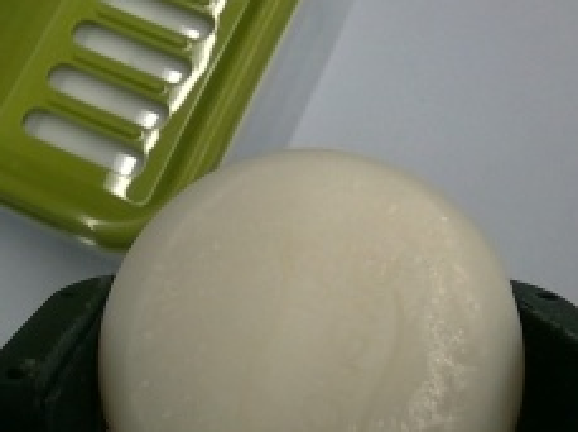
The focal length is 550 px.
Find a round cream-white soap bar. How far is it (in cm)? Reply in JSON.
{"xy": [314, 347], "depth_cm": 7.3}
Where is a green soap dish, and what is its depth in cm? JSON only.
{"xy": [71, 87], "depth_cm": 17.7}
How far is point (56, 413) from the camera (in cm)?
6.8
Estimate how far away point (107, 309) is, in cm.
8.0
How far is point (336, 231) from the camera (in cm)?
7.7
